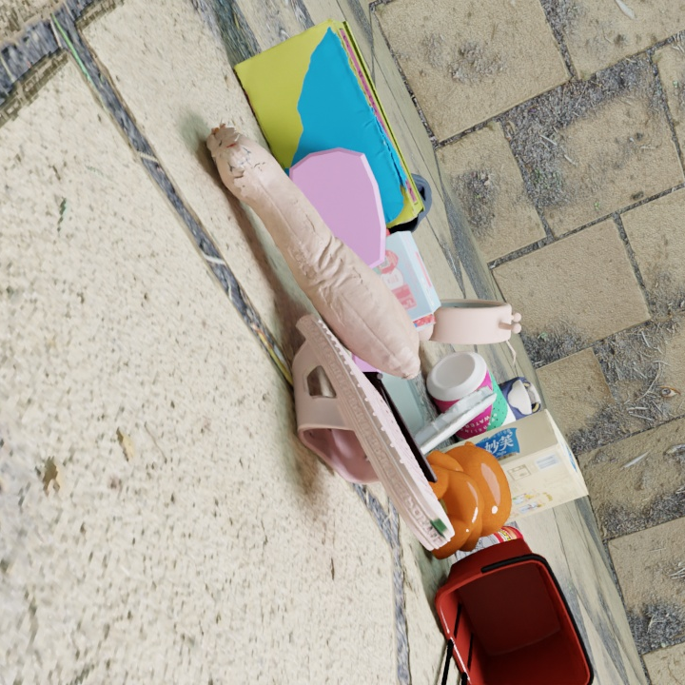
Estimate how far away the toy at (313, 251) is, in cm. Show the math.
Edges: (213, 128), (414, 378)
True span across the view ≈ 28.0 cm
Span in pixels = √((414 - 213)² + (378 - 128)²) = 321 px
Focal length ≈ 870 px
Distance = focal length × true span / span in pixels = 870 × 28.0 / 321 = 75.9 cm
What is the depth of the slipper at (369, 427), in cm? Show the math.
Edges: (297, 326), (453, 536)
True span across the view ≈ 20.3 cm
Span in pixels = √((453 - 297)² + (536 - 326)²) = 262 px
Distance = focal length × true span / span in pixels = 870 × 20.3 / 262 = 67.4 cm
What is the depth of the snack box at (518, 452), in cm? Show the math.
Edges: (446, 448), (546, 410)
True span across the view ≈ 13.8 cm
Span in pixels = √((546 - 446)² + (448 - 410)²) = 107 px
Distance = focal length × true span / span in pixels = 870 × 13.8 / 107 = 112.2 cm
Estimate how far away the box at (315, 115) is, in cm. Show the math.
Edges: (302, 31), (391, 228)
True span across the view ≈ 23.1 cm
Span in pixels = √((391 - 302)² + (228 - 31)²) = 216 px
Distance = focal length × true span / span in pixels = 870 × 23.1 / 216 = 93.0 cm
